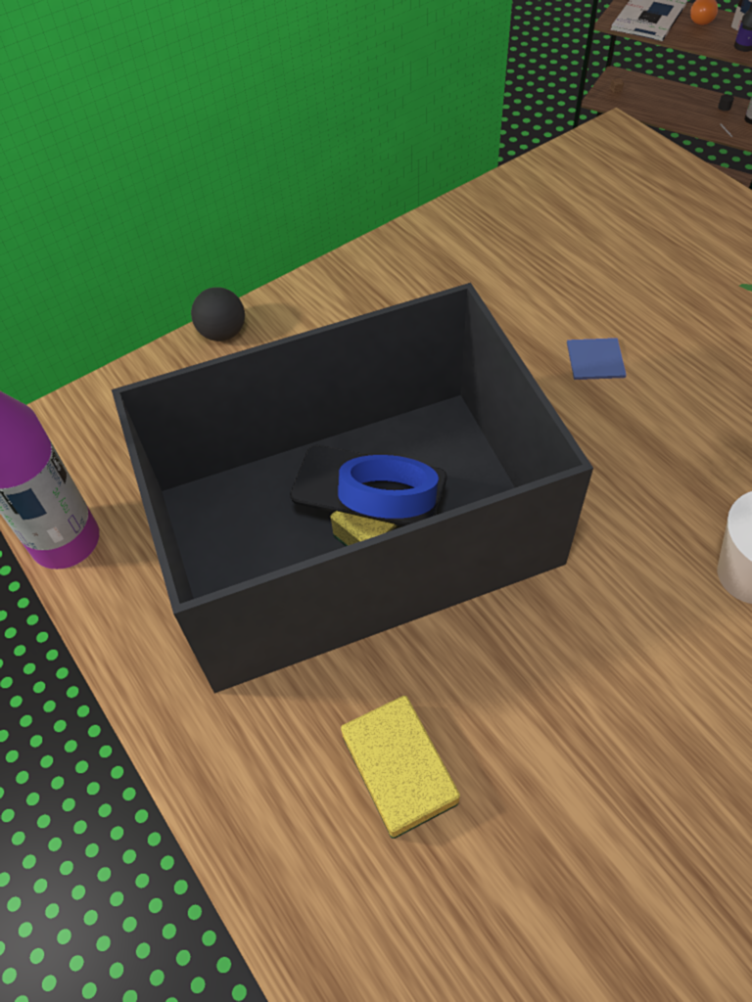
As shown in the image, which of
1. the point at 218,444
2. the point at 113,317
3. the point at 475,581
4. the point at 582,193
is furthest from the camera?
the point at 113,317

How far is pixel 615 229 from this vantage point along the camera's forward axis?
3.922ft

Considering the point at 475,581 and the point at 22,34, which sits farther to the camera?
the point at 22,34

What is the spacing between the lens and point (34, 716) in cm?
171.4

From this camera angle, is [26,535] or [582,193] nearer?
[26,535]

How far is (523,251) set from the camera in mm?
1177

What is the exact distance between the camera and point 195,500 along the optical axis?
3.156 feet

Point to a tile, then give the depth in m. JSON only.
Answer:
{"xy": [595, 358], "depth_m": 1.055}

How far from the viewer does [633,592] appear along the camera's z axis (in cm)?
88.0

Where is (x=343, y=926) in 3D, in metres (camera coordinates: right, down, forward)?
(-0.027, 0.353, 0.717)

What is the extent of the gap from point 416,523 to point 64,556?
401mm

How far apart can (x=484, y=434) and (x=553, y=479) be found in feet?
0.823

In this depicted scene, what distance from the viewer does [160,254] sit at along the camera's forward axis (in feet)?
4.457

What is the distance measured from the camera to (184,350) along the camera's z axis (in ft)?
3.599

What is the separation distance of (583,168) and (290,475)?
680mm

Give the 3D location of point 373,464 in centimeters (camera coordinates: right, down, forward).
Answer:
(-0.3, -3.8, 88.8)

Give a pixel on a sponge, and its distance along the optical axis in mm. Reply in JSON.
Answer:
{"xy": [399, 766], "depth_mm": 762}

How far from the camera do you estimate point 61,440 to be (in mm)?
1022

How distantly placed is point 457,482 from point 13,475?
1.496 feet
